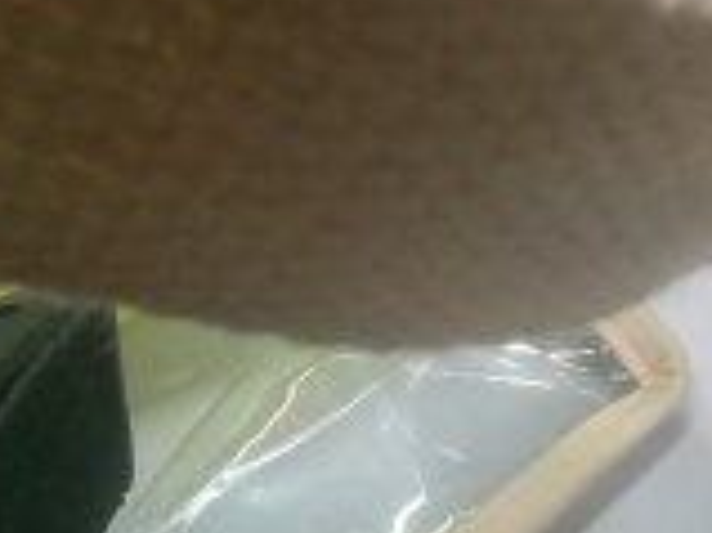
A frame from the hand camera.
The depth of the spot at x=315, y=526 is 16.1 cm.
The estimated distance from the spot at x=436, y=396 to the spot at x=69, y=409 is 10.2 cm.
The spot at x=436, y=396 is at a depth of 17.8 cm.
The spot at x=69, y=409 has a depth from the camera of 8.4 cm.
Between the spot at x=508, y=369 and the spot at x=69, y=512, the one lying at greater depth is the spot at x=508, y=369.
